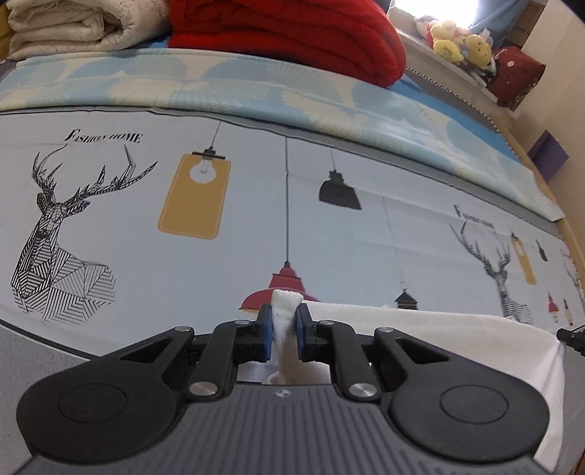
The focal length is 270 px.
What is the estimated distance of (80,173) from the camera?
239 millimetres

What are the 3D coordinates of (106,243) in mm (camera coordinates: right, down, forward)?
(-164, -1, 211)

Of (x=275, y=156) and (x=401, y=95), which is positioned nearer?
(x=275, y=156)

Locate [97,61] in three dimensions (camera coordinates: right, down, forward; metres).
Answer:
(-0.402, -0.392, 0.377)

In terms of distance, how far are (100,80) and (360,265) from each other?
1.706 feet

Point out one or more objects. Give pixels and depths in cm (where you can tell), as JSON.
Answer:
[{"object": "red blanket", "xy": [292, 33], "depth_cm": 45.9}, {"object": "printed sheet", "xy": [255, 204], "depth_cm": 28.4}, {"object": "white garment", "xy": [431, 329]}]

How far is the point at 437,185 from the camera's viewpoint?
0.422 m

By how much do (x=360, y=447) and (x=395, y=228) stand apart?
318 mm

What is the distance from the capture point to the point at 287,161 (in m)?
0.337

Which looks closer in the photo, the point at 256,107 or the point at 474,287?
the point at 474,287

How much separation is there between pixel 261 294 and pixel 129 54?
0.588 metres

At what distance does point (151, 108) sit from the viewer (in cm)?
32.5

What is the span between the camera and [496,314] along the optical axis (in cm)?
29.8

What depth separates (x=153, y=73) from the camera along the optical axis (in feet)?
1.257

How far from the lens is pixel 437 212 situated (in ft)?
1.233

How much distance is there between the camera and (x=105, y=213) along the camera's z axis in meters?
0.225
